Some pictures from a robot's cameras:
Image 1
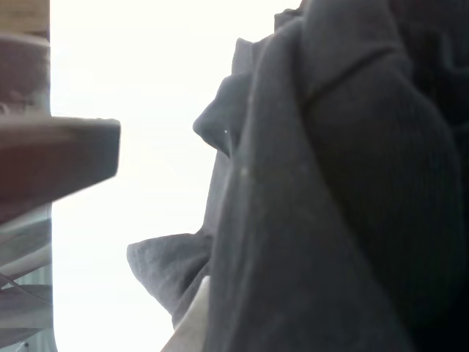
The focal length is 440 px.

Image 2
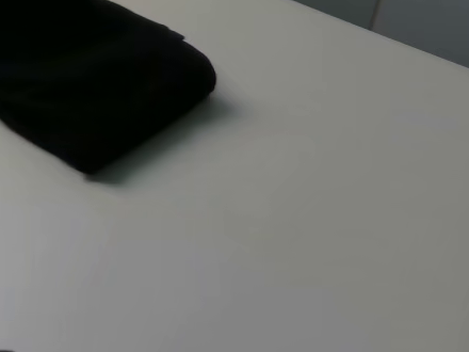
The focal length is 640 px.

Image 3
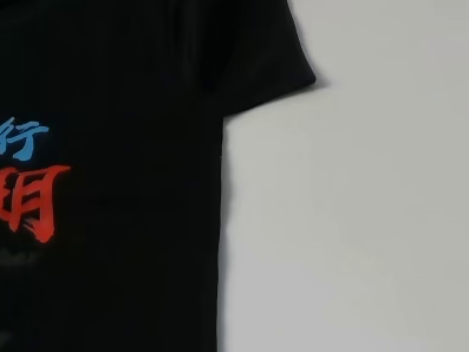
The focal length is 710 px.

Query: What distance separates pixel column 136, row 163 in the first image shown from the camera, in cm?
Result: 35.7
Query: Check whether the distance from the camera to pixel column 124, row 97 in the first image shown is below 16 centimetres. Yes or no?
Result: no
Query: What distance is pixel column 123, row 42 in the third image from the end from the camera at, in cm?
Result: 35.4
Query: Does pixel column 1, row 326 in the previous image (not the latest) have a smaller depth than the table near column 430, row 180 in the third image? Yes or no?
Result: yes
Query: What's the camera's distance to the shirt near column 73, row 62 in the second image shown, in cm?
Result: 55.4
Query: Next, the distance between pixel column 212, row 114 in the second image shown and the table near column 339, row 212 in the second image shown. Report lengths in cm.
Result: 14.7
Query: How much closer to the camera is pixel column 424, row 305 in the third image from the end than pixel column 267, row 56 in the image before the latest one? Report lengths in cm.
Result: 54.1
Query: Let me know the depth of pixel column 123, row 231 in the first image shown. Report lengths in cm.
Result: 38.2
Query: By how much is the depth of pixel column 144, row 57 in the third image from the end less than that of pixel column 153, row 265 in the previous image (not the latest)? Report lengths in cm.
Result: 11.6
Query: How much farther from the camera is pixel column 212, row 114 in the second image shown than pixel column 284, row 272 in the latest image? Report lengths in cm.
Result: 13.0
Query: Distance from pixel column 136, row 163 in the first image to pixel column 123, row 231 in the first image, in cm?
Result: 6.5
